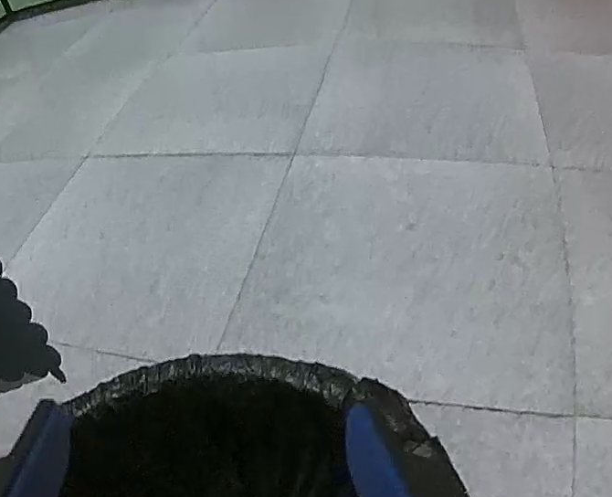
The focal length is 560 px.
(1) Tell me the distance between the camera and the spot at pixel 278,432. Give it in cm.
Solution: roughly 38.5 cm
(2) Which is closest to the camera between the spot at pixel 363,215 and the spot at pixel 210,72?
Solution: the spot at pixel 363,215
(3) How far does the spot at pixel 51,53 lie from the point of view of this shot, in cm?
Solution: roughly 174.0 cm
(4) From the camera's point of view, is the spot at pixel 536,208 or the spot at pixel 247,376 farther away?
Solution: the spot at pixel 536,208
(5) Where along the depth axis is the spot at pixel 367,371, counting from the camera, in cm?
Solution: roughly 70.4 cm
